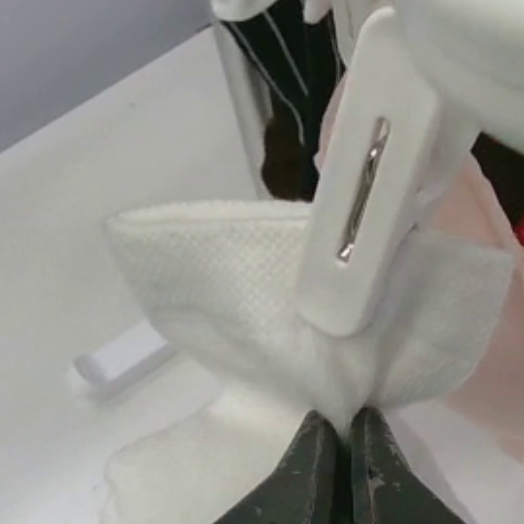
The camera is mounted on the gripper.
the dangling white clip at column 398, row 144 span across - 1.8 centimetres
